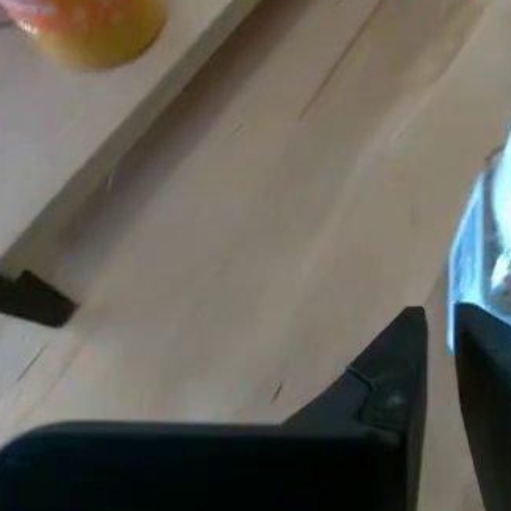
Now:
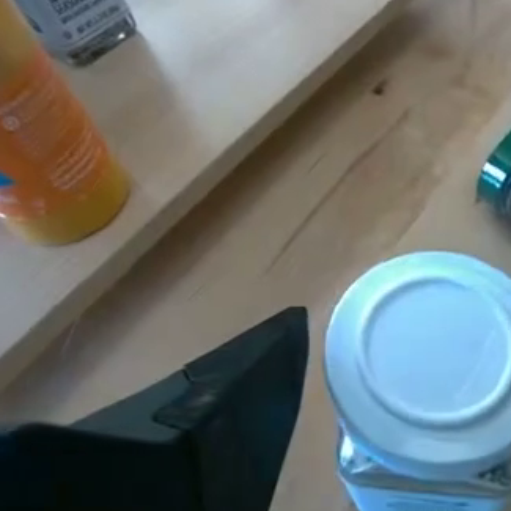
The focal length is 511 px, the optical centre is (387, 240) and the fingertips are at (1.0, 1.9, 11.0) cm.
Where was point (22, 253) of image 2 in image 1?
[59, 79]
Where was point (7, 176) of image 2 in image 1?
out of view
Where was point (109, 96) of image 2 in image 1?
out of view
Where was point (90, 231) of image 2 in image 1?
[130, 55]
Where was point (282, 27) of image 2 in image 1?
out of view
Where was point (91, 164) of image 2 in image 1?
out of view
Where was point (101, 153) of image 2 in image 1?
out of view
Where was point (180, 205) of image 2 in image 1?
[220, 28]
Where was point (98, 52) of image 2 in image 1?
out of view
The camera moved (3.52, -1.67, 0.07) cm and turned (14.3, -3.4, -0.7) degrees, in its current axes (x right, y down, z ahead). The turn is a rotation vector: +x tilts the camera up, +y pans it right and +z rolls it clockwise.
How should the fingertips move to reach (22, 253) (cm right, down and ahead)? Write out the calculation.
Same point in image 1: (59, 79)
Lens distortion: small
Without the rotation = (59, 79) rotated by (-14.3, 3.4, 0.7) degrees = (115, 211)
Disparity in x = 115 - 22 = 93 px
Pixels from centre = 115 - 387 = -272 px
Depth = (focal length * move right - pixels from centre * move ahead) / disparity = (511 * 3.52 - (-272) * 0.07) / 93 = (1798.72 - (-19.04)) / 93 = 1817.76 / 93 = 19.5 cm
Right of the camera: about -14.1 cm
Down from the camera: about 0.5 cm
From the fingertips = (right, down, depth) - fingertips = (-14.1, 0.5, 19.5) - (1.0, 1.9, 11.0) = (-15.1, -1.4, 8.5) cm
If I closed now, would that point be between the fingertips? no
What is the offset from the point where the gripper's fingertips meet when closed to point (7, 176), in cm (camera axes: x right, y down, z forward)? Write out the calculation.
Same point in image 1: out of view, so can't triangulate
Depth by eye: about 16.3 cm
Right of the camera: about -12.3 cm
Down from the camera: about -2.0 cm
From the fingertips = (right, down, depth) - fingertips = (-12.3, -2.0, 16.3) - (1.0, 1.9, 11.0) = (-13.3, -3.9, 5.3) cm
If I closed now, would that point be between the fingertips? no
